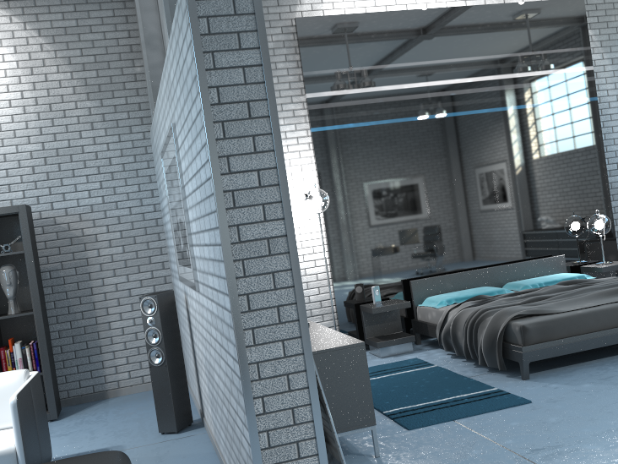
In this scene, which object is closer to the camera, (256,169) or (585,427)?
(256,169)

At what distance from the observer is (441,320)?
22.7 feet

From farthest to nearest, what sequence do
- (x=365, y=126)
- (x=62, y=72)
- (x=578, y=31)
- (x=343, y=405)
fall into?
(x=578, y=31) > (x=365, y=126) > (x=62, y=72) > (x=343, y=405)

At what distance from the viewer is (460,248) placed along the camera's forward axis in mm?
8044

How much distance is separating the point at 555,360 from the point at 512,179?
265cm

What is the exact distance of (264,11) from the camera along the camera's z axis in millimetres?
7739

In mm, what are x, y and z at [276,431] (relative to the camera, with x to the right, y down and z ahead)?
(-135, 831, 3120)

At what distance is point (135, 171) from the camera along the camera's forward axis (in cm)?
740

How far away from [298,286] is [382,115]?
500 cm

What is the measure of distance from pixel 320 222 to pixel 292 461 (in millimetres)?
4304

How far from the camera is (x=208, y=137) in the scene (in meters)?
3.08

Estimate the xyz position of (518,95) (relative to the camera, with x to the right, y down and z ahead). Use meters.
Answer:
(2.32, -1.50, 8.24)

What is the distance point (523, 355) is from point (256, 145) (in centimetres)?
333

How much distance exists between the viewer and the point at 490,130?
8.16m

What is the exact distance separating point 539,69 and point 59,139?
203 inches

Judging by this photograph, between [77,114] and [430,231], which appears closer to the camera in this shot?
[77,114]

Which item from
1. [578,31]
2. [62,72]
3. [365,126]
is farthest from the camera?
[578,31]

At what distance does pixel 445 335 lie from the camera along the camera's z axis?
6.76 meters

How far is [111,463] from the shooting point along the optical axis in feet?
12.6

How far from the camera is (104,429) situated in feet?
19.8

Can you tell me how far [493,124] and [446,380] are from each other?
3.38 meters

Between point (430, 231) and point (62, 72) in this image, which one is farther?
point (430, 231)

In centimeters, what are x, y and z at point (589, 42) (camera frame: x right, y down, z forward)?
(320, -215, 847)
